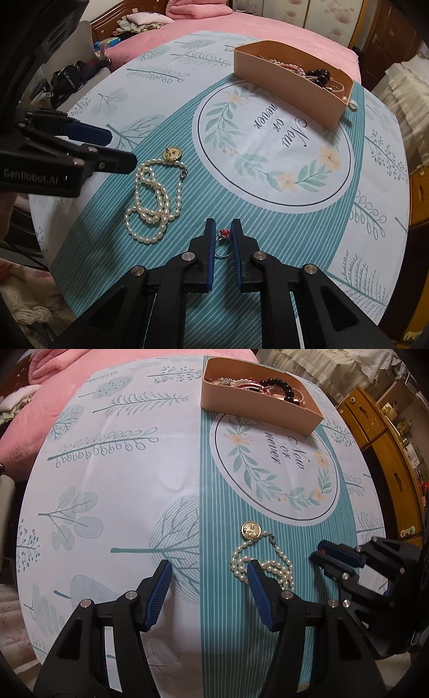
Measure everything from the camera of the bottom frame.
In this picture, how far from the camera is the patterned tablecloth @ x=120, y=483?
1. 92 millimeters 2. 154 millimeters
2
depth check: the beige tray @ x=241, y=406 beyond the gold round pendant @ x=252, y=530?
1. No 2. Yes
2
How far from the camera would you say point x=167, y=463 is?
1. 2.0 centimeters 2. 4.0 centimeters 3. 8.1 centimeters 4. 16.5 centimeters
4
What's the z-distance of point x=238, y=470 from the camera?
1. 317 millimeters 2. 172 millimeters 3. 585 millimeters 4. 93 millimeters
2
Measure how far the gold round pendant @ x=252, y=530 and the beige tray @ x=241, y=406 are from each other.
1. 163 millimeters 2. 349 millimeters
1
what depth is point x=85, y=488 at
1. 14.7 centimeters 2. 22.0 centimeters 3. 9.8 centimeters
1
